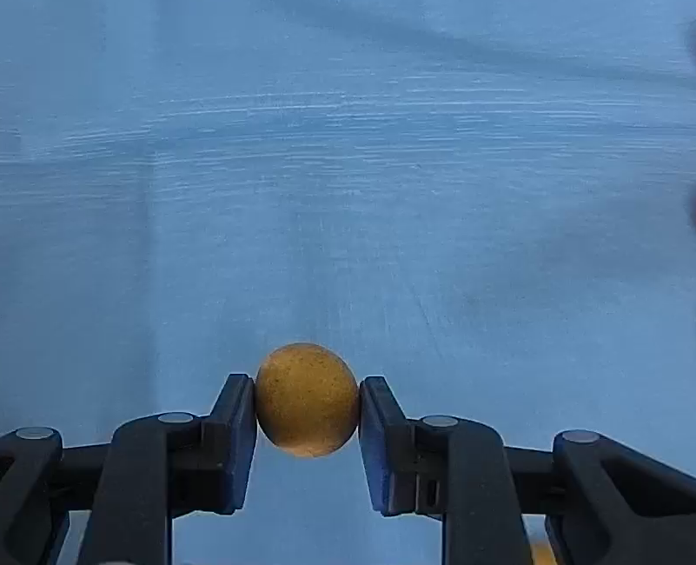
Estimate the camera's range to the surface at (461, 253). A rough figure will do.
24 centimeters.
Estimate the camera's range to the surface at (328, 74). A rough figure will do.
25 centimeters.
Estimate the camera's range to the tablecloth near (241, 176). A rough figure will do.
23 centimeters.
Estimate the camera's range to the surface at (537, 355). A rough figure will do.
23 centimeters.
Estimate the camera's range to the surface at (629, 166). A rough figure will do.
26 centimeters.
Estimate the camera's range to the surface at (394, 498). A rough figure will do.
10 centimeters.
